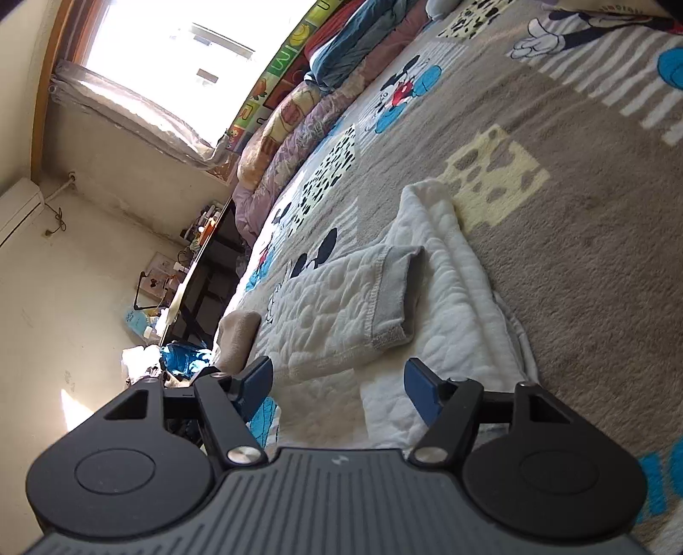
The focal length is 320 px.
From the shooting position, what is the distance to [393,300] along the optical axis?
18.5 cm

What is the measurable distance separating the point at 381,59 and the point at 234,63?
990 mm

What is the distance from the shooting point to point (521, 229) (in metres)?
0.185

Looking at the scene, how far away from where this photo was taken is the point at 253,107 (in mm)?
1467

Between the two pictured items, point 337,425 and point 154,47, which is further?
point 154,47

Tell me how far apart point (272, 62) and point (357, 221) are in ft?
4.613

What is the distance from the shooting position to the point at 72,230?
67.70 inches

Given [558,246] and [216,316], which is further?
[216,316]

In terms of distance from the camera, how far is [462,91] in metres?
0.333

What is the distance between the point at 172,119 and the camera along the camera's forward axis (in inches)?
58.29

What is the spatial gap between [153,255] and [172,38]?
1541 mm

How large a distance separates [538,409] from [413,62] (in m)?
0.825

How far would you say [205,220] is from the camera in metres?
1.842

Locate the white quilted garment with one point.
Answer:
(342,316)

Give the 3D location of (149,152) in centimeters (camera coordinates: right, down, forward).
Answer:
(-123.4, -90.0, 168.8)

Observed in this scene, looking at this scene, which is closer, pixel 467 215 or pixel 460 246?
pixel 460 246

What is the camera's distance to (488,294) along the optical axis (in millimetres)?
175

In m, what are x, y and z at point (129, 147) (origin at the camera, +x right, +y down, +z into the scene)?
(-1.392, -0.951, 1.649)
